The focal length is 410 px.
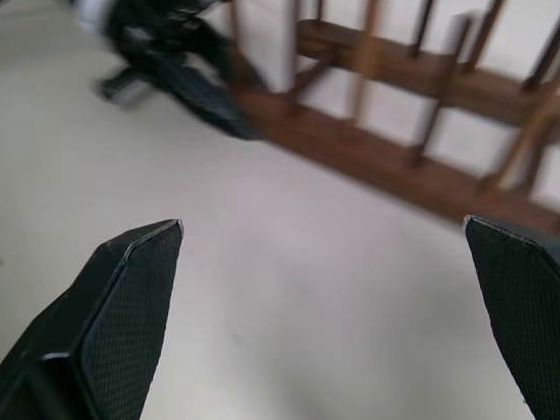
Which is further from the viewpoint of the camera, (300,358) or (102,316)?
(300,358)

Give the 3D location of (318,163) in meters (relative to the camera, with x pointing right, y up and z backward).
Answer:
(0.023, 0.028, -0.239)

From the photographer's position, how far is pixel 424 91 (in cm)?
28.2

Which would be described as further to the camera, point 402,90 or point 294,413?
point 402,90

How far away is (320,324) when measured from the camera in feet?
0.59

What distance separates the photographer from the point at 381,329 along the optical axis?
0.18 meters

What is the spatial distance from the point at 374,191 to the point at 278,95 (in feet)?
0.29

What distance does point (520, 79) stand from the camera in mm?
268

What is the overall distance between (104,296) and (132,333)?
0.01 m

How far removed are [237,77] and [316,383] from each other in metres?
0.18

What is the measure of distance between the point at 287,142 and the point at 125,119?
0.10 metres

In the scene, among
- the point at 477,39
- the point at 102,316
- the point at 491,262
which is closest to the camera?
the point at 102,316

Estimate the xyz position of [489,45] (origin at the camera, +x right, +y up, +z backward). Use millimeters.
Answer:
(167, 131, -313)

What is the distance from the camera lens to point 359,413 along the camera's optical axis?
0.516 feet

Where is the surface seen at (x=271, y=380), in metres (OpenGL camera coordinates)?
(-0.004, -0.070, -0.167)

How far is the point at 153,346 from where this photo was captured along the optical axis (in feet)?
0.27

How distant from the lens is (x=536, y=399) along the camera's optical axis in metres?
0.07

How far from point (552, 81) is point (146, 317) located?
0.599 ft

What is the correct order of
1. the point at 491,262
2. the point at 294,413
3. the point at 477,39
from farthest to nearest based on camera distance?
1. the point at 477,39
2. the point at 294,413
3. the point at 491,262

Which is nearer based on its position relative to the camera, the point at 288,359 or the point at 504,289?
the point at 504,289

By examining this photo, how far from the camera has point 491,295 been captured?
0.294 feet

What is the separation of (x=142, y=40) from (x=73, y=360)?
8.04 inches

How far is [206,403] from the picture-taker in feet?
0.53
